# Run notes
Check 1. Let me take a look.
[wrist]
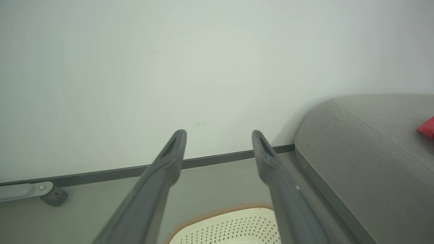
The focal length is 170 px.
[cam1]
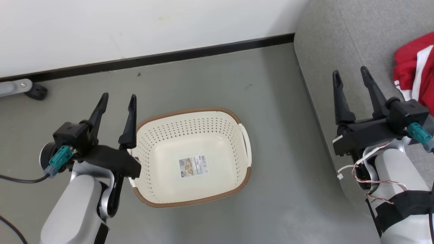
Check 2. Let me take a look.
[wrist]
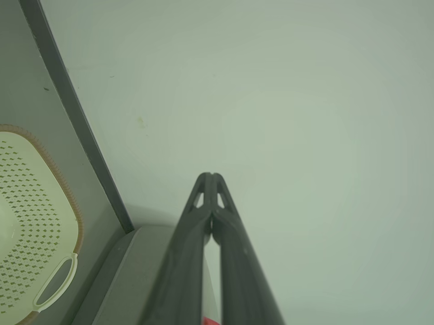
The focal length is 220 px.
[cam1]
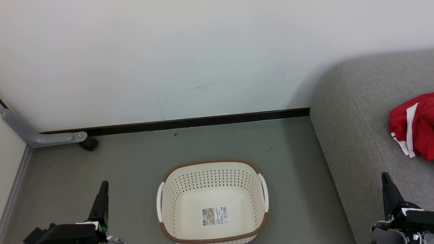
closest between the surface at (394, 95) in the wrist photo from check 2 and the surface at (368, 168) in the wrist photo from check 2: surface at (394, 95) in the wrist photo from check 2
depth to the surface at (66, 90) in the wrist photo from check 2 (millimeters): 562
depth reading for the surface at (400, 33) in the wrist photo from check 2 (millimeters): 441
